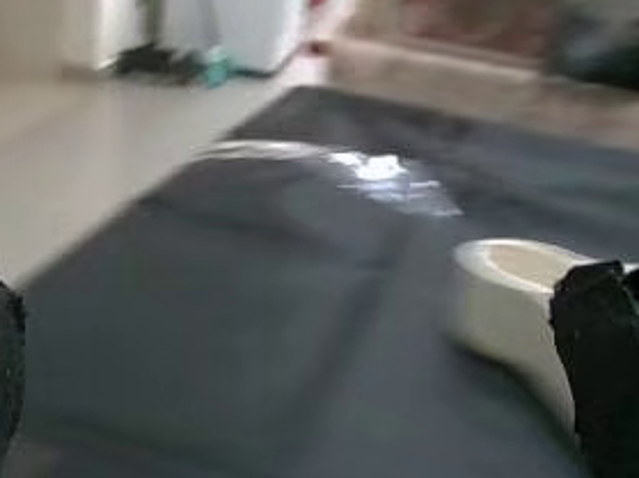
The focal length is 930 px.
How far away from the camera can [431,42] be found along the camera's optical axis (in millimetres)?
1140

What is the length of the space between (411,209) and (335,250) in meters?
0.094

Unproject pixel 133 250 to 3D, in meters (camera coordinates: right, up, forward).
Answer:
(-0.091, -0.006, 0.448)

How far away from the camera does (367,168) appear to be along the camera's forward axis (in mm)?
630

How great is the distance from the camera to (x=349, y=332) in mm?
409

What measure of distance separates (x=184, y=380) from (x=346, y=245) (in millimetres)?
172

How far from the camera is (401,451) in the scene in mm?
333

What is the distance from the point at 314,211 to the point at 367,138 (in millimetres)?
181

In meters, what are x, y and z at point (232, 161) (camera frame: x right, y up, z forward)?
(-0.056, 0.050, 0.595)

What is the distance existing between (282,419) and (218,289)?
0.105 meters

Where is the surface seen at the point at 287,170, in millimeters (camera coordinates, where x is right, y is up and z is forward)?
(-21, 44, 598)

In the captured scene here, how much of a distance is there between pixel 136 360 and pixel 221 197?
0.628ft

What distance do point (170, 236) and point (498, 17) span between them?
0.748 metres

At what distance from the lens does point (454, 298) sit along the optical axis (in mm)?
462

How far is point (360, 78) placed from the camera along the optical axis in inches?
44.13

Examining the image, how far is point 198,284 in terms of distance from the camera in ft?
1.399

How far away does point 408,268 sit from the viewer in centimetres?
48.5

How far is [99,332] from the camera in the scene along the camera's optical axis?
14.56 inches
